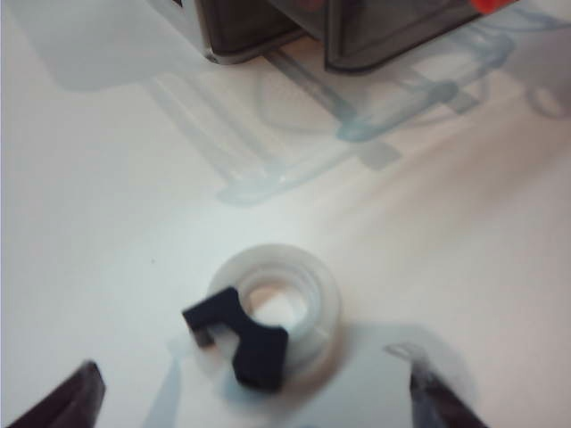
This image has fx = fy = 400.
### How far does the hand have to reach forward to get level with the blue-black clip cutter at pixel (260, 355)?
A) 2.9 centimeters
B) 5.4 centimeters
A

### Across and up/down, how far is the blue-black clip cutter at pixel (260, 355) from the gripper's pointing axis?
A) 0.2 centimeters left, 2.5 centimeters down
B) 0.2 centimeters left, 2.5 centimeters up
A

